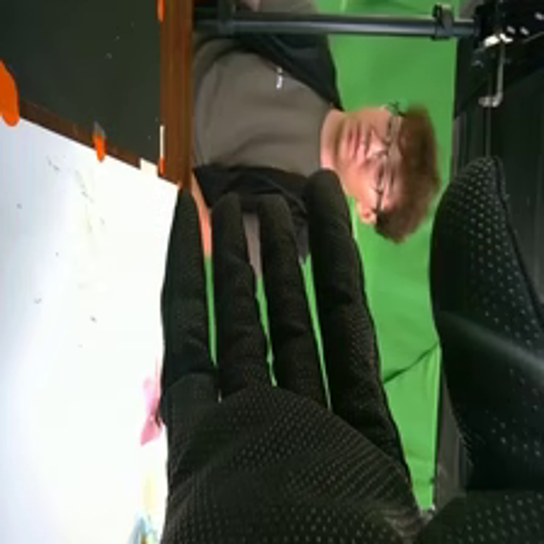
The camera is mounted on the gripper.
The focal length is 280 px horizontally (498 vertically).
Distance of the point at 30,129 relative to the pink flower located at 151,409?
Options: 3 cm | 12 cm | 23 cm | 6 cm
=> 23 cm
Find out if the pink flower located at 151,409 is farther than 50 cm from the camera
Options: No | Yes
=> No
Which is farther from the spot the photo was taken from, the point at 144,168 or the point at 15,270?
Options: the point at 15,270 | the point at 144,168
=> the point at 144,168
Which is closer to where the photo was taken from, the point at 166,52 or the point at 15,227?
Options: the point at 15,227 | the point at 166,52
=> the point at 15,227
